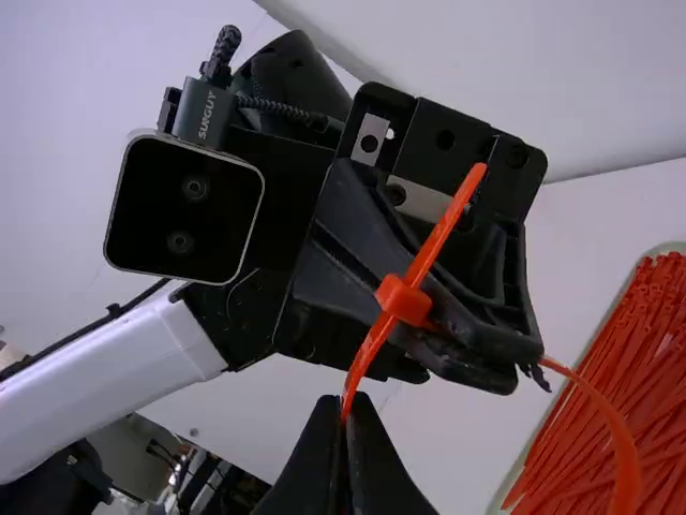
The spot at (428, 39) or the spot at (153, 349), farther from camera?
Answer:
The spot at (428, 39), it's more distant.
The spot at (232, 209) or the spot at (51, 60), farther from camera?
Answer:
The spot at (51, 60), it's more distant.
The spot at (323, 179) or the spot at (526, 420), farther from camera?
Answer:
The spot at (526, 420), it's more distant.
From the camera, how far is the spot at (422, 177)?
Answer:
14.2 centimeters, roughly.
